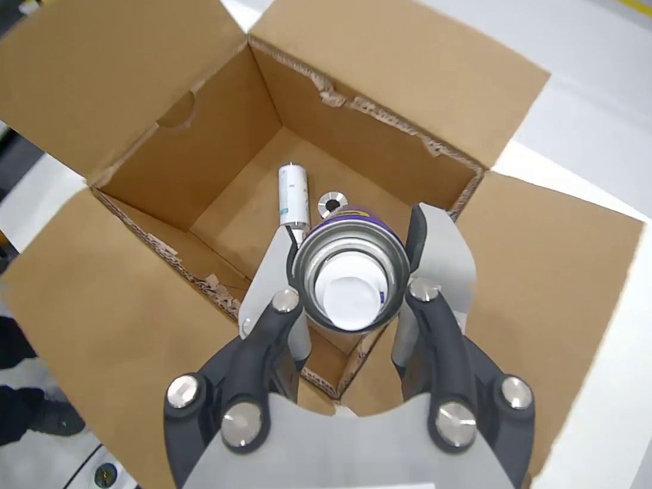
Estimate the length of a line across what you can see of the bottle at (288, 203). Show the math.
Real span ≈ 3.7 cm
Endpoints: (278, 204), (307, 203)
Span in the image = √((307 - 278)² + (204 - 203)²) = 29 px
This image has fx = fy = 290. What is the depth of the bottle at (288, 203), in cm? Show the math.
Distance from the camera = focal length · real span / span in the image = 290 · 3.7 / 29 = 37.0 cm
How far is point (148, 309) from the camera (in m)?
0.216
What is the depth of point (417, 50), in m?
0.286
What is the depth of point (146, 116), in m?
0.282
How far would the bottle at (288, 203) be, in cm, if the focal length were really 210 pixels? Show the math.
Distance from the camera = focal length · real span / span in the image = 210 · 3.7 / 29 = 26.8 cm
